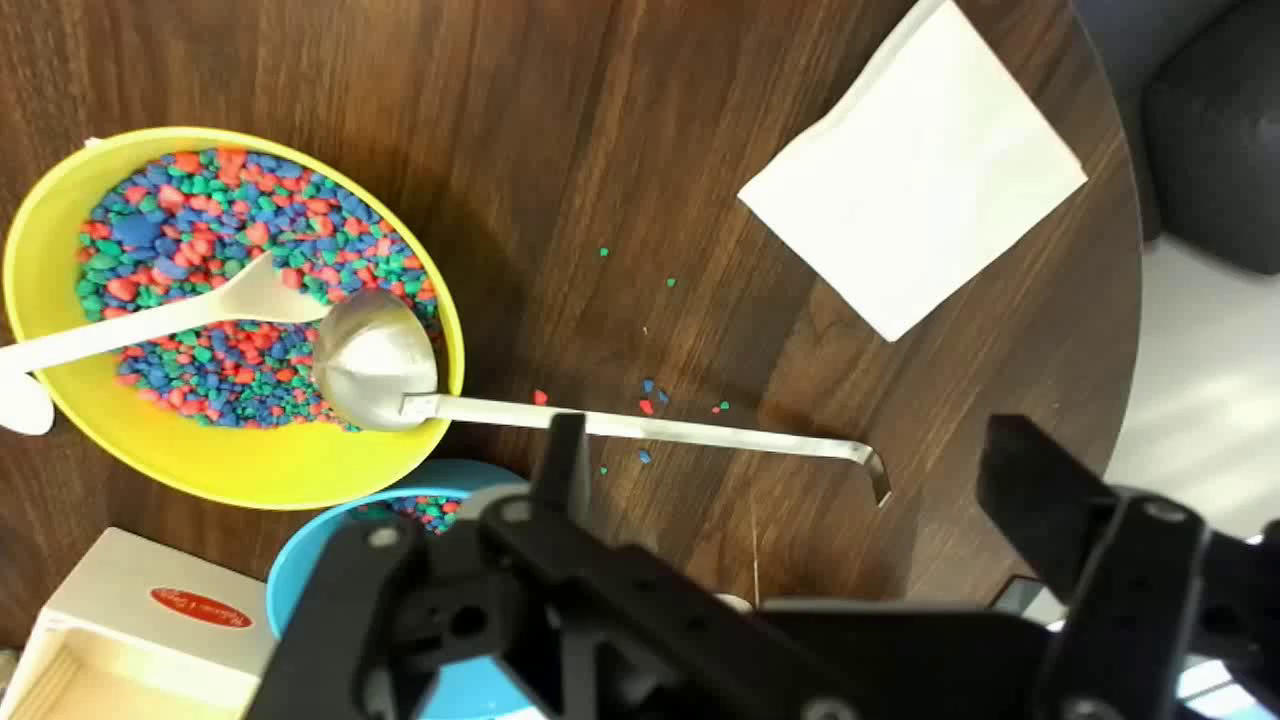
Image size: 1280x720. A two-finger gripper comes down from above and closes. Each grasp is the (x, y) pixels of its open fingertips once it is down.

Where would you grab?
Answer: [[719, 454], [746, 378]]

